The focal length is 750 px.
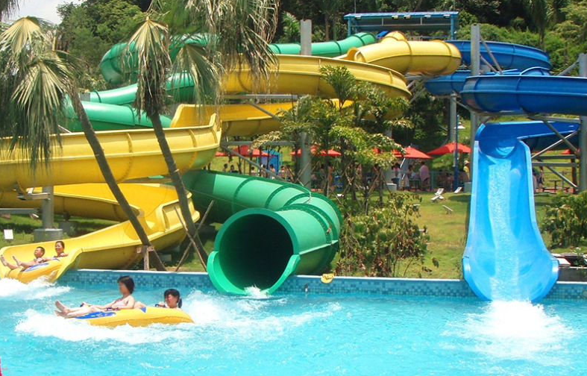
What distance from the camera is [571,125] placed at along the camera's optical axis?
22111 mm

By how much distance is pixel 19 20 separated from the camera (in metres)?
10.7

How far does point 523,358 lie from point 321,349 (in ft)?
7.14

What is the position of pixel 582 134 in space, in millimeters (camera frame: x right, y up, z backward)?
(6466, 1195, -16897)

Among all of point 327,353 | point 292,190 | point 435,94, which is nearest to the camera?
point 327,353

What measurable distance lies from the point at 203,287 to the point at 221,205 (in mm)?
4052

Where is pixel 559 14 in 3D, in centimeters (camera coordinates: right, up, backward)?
(1458, 950, -4127)

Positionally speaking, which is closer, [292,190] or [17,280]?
[17,280]

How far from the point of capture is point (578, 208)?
12.0m

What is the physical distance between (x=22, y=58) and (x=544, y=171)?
23.8 metres

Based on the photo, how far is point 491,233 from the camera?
41.7 ft

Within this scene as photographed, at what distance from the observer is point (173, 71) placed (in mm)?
11184

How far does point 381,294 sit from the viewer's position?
11.0 m

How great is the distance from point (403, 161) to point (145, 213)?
15148mm

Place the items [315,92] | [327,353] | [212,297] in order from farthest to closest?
1. [315,92]
2. [212,297]
3. [327,353]

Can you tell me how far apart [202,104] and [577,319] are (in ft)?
21.0

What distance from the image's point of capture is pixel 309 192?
1317 cm

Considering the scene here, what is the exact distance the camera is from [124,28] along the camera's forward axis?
4357 cm

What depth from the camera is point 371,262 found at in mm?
11996

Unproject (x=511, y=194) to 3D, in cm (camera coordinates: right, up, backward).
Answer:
(411, -12, -1419)

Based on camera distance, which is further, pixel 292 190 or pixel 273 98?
pixel 273 98

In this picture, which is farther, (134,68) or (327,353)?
(134,68)

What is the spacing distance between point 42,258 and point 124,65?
333 cm
